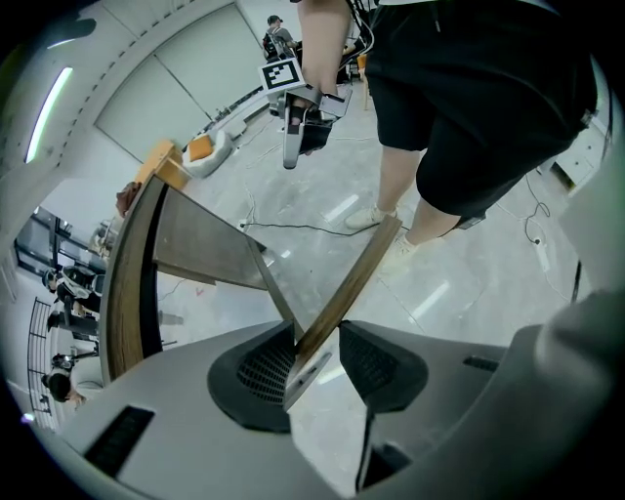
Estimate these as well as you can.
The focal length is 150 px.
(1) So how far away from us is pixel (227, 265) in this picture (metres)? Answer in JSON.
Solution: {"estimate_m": 0.475}
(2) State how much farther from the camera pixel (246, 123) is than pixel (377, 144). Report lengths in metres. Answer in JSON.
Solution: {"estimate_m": 1.343}
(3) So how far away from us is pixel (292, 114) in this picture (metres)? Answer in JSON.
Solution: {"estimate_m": 0.207}
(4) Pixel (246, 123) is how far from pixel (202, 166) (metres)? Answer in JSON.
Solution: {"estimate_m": 1.504}
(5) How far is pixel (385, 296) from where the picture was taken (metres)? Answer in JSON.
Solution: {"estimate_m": 0.655}
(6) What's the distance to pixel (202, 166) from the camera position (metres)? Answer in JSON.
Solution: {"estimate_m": 1.777}
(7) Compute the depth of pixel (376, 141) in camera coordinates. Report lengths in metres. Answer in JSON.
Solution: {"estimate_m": 1.048}
